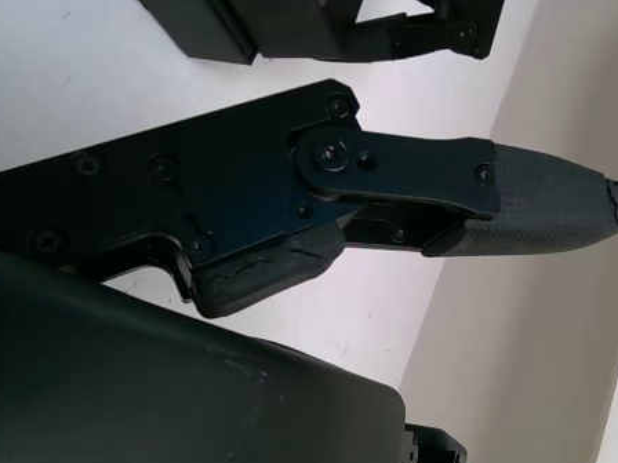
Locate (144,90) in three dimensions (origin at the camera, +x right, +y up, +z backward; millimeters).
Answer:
(-70, 60, -244)

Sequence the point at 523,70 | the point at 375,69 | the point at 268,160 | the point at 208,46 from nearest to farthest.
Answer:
the point at 268,160
the point at 208,46
the point at 375,69
the point at 523,70

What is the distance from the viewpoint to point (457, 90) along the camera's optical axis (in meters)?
0.62

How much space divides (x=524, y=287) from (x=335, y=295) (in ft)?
1.20

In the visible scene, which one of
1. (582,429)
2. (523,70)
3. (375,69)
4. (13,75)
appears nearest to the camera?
(13,75)

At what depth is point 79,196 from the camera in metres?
0.08

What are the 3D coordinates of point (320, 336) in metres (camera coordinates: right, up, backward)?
(0.010, -0.087, -0.447)

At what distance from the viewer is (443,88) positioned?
578 mm

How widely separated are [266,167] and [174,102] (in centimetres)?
18.8

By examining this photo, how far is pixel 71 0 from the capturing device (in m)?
0.21

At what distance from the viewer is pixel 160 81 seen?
0.25 meters

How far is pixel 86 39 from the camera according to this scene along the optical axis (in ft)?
0.71

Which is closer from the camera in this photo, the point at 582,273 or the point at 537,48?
the point at 582,273

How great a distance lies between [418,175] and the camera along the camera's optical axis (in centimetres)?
9.1

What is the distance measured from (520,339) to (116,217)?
69.0cm

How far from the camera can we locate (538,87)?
832 millimetres

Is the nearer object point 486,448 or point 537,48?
point 486,448

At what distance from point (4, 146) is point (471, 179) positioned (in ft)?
0.56

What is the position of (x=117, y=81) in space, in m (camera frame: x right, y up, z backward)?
(-0.077, 0.061, -0.232)

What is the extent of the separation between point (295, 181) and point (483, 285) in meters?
0.68

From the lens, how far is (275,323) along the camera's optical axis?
379mm
